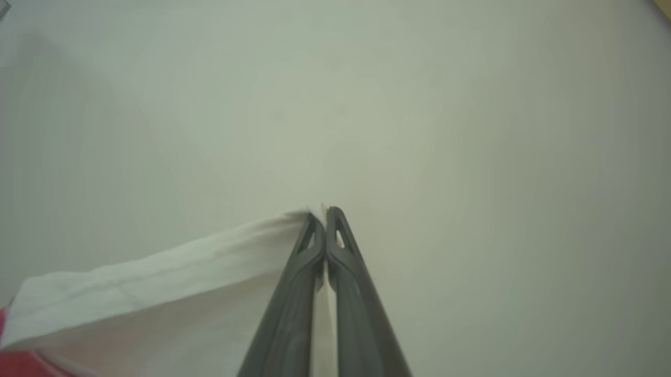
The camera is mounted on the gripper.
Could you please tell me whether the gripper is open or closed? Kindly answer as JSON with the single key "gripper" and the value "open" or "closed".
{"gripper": "closed"}
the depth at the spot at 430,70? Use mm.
475
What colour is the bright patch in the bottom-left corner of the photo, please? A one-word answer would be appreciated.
Red
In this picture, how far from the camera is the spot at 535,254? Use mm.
433
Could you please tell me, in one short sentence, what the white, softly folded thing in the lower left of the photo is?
It is a piece of white fabric.
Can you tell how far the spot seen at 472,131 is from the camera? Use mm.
460
